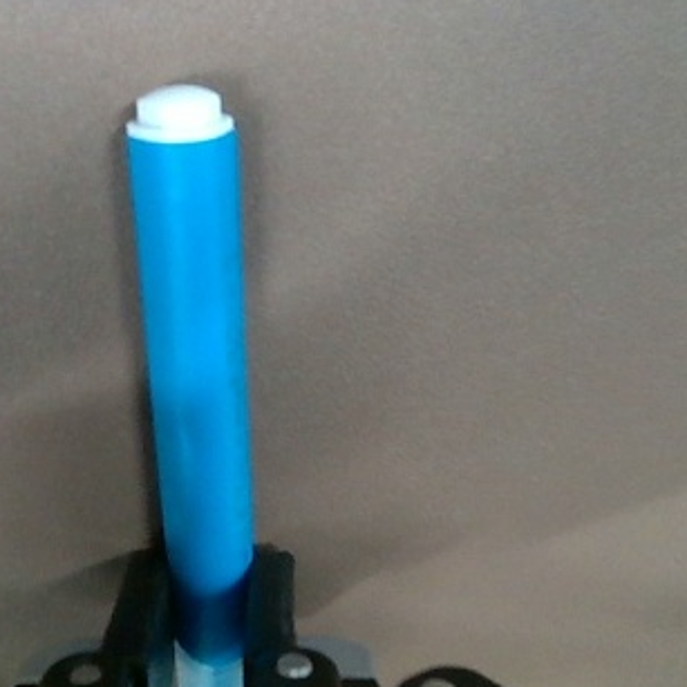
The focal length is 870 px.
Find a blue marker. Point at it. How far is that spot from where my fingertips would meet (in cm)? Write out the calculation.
Where the fingertips would meet: pixel (210, 600), depth ≈ 16.4 cm
Blue marker: pixel (180, 137), depth ≈ 11.2 cm
Ahead = object depth - fingertip depth = 11.2 - 16.4 = -5.2 cm
Right of the fingertips ≈ 0.0 cm
Down from the fingertips ≈ -7.9 cm
Total distance = √(ahead² + right² + down²) = √((-5.2)² + 0.0² + (-7.9)²) = 9.5 cm
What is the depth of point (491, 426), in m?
0.155
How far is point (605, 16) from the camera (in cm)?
13.3
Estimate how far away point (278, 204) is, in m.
0.134
